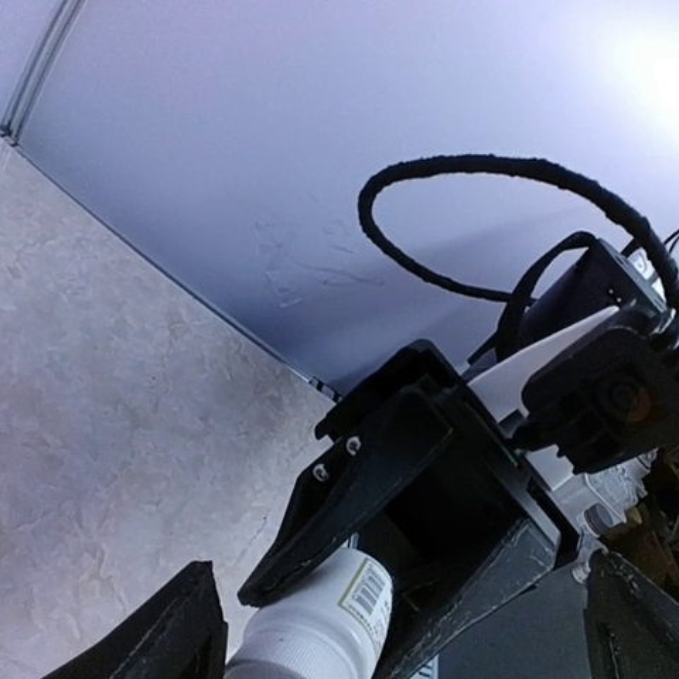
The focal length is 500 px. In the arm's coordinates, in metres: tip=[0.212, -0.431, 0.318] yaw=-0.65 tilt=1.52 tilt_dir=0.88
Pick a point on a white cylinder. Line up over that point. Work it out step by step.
White cylinder: at (321, 633)
Going straight down, the gripper lands at: (347, 622)
Gap right in the image ~ -0.006 m
Gap up in the image ~ -0.005 m
Image right, in the arm's axes = (cos(yaw), sin(yaw)) = (cos(-0.65), sin(-0.65)) = (0.796, -0.605)
Image up, in the arm's axes = (-sin(yaw), cos(yaw)) = (0.605, 0.796)
Move = gap right * image right + gap up * image up = -0.006 * (0.796, -0.605) + (-0.005) * (0.605, 0.796) = (-0.008, 0.000) m
New position = tip + move = (0.212, -0.431) + (-0.008, 0.000) = (0.204, -0.431) m
Distance to move = sqrt((-0.008)**2 + 0.000**2) = 0.008 m
Lined up to begin with (within 0.02 m)? 0.008 < 0.02, so yes
